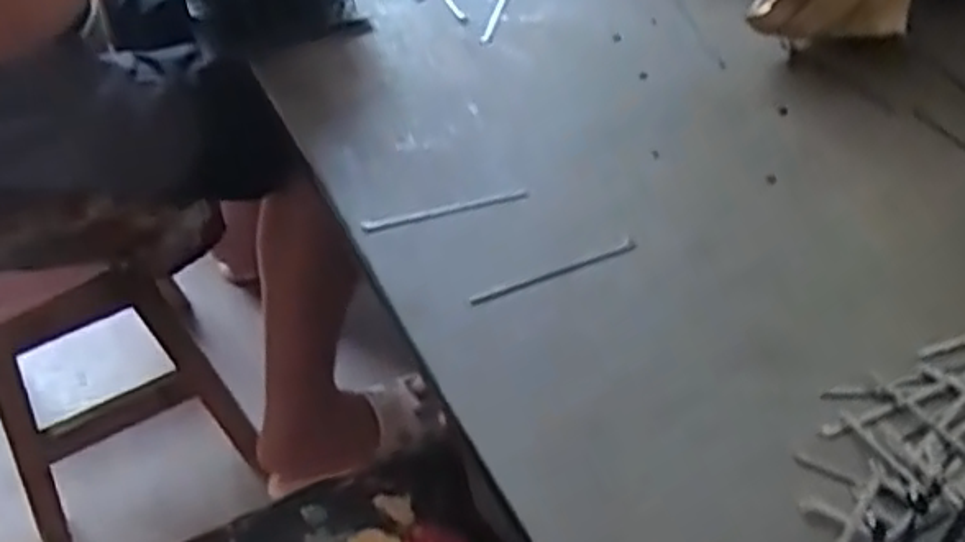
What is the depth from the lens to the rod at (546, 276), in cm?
55.9
